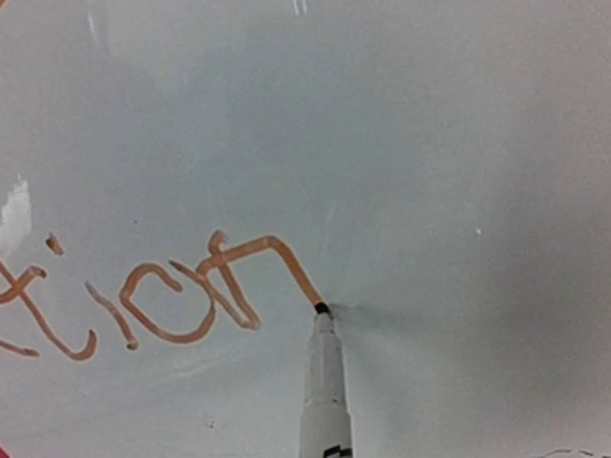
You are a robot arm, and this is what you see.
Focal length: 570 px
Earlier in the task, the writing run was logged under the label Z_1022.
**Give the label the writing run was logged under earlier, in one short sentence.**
The writing run was logged under the label Z_1022.

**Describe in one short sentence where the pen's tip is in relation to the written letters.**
The pen's tip is at the lower right end of the last letter, the "n".

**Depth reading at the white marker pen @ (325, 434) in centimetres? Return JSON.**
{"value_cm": 10.1}

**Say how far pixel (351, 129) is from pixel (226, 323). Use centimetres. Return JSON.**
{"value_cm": 6.4}

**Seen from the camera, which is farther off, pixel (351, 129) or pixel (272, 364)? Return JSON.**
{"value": "pixel (272, 364)"}

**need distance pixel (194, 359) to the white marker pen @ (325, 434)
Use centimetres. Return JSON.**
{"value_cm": 6.8}

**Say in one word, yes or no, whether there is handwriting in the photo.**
Yes

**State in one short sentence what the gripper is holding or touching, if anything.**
No gripper fingers are visible, so it can't be seen whether the gripper itself is holding anything.

